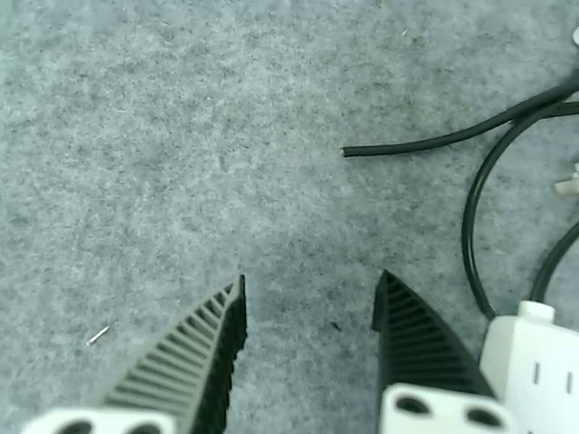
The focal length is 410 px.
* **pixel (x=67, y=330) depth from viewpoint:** 15.0 cm
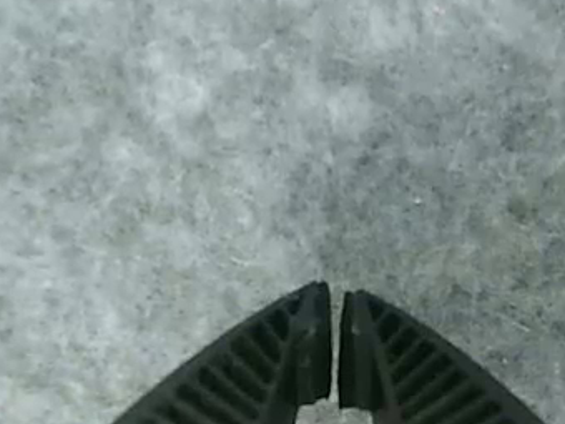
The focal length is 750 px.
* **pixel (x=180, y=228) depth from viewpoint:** 13.5 cm
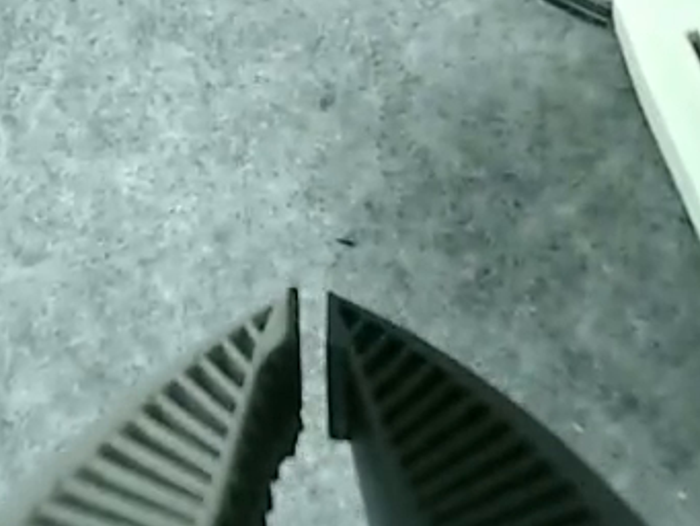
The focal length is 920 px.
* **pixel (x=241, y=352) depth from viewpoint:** 11.6 cm
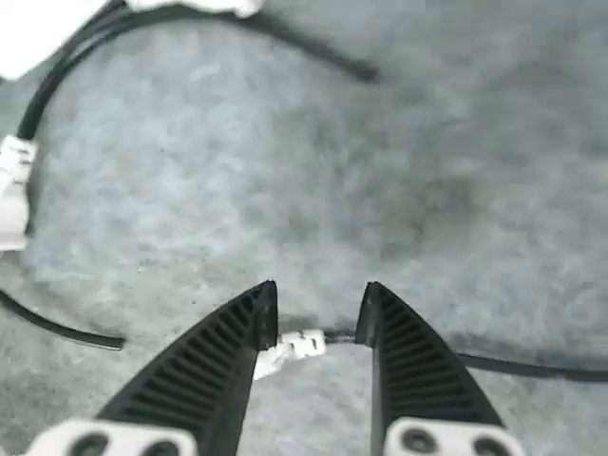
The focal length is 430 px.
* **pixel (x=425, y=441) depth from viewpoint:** 7.3 cm
